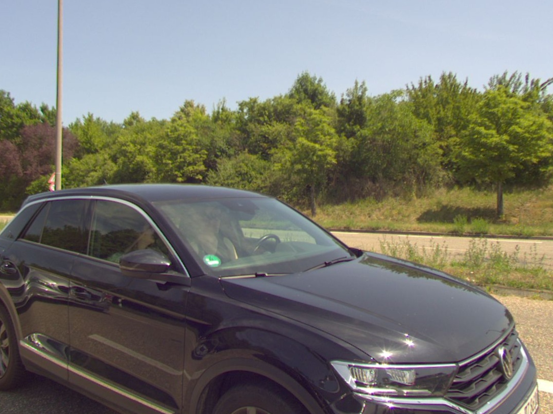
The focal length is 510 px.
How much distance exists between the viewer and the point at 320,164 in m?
27.3

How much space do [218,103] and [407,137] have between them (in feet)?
57.8

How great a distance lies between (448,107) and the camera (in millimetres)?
31642

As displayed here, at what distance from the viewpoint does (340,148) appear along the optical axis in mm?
29811

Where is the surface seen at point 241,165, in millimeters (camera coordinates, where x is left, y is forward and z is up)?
(2257, 32589, 2580)

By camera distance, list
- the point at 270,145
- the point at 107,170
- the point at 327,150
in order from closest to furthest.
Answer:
the point at 327,150 < the point at 270,145 < the point at 107,170

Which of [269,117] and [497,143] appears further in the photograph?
[269,117]

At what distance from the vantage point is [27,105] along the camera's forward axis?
48742 millimetres

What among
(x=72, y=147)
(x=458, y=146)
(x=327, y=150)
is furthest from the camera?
(x=72, y=147)

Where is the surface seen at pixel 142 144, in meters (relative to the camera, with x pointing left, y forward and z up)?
(10.24, 38.16, 4.68)

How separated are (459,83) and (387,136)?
5922 millimetres

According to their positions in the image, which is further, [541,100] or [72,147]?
[72,147]

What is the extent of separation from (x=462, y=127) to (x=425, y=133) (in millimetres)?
3156

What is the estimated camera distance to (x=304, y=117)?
34.4 m

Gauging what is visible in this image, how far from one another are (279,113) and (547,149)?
16.9 metres

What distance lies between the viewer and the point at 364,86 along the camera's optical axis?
105ft

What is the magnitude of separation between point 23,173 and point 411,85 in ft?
118

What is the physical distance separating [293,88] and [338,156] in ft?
37.2

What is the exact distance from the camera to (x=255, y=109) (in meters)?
36.0

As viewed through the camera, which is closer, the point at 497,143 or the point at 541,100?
the point at 497,143

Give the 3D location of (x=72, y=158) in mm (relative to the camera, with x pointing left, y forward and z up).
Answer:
(19382, 46905, 4440)

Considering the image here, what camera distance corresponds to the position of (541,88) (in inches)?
1479

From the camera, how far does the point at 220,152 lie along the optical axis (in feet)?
115
